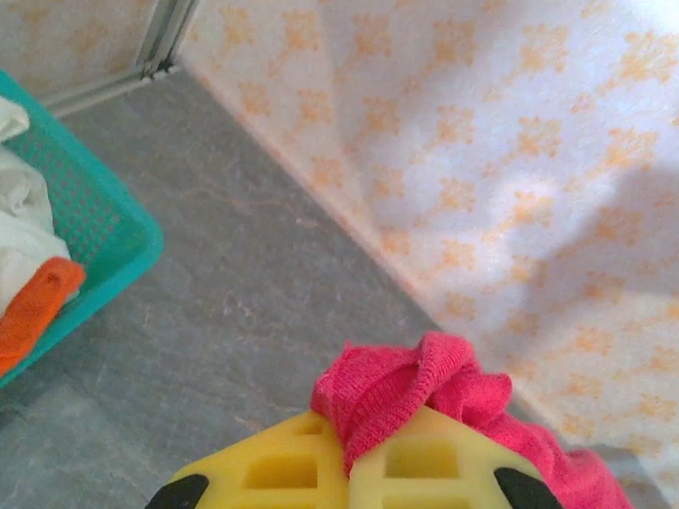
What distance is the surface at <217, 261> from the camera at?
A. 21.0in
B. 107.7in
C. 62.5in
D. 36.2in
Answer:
A
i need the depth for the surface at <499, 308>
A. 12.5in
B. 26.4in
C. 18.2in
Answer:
B
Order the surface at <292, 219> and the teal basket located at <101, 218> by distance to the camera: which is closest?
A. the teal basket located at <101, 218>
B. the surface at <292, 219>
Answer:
A
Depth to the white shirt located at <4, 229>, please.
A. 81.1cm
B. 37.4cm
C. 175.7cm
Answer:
B
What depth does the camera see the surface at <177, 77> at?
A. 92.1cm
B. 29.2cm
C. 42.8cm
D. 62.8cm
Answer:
D
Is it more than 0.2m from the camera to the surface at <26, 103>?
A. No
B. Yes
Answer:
B
